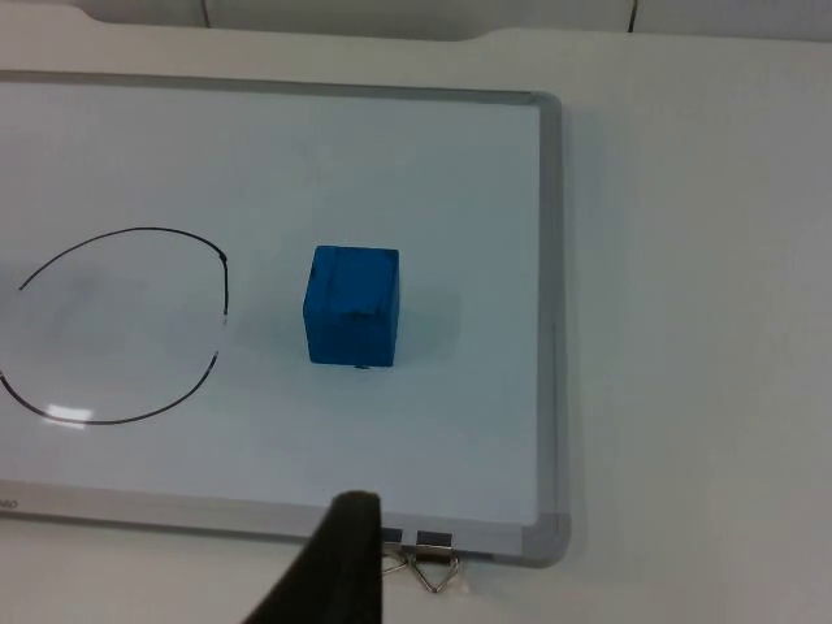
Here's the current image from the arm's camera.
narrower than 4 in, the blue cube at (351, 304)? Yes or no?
yes

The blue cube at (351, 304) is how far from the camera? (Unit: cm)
Somewhere near 42.4 cm.

